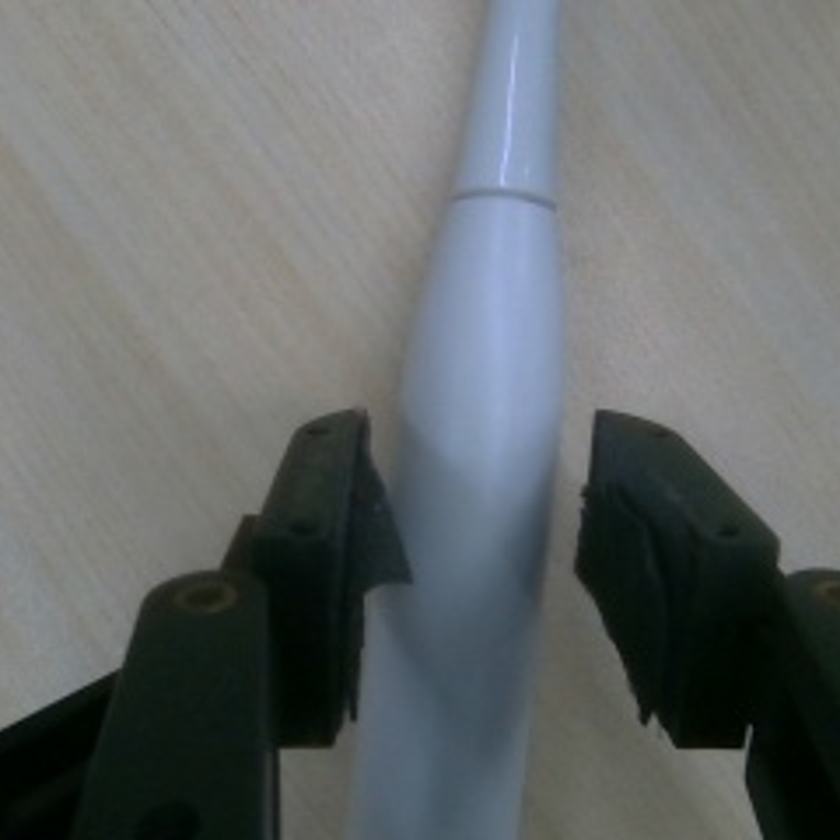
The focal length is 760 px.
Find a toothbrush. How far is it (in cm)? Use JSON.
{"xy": [453, 624], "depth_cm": 8.8}
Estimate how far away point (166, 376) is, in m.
0.128
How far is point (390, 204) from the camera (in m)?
0.129
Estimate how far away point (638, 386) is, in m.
0.131
